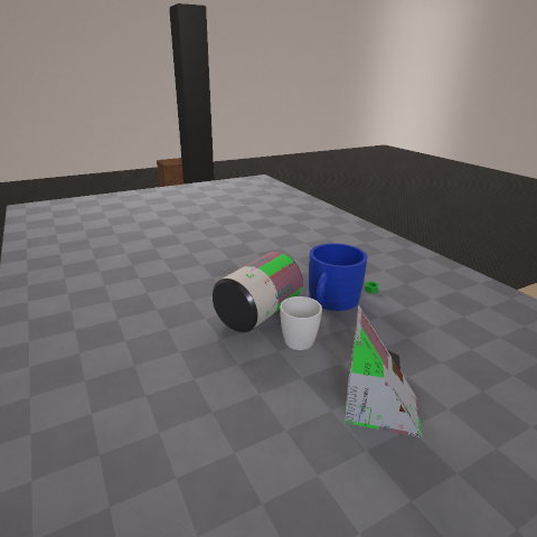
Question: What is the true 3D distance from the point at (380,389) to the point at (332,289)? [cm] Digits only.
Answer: 20

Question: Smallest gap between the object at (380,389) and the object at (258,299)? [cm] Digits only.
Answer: 12

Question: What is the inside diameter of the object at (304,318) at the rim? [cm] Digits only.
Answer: 5

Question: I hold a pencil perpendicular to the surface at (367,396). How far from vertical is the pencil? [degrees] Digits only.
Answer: 90

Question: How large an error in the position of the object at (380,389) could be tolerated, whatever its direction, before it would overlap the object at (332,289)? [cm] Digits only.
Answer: 12

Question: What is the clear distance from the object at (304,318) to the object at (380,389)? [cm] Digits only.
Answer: 7

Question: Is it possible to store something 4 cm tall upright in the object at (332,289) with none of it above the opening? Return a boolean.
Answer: true

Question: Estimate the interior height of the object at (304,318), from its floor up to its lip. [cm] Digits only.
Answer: 4

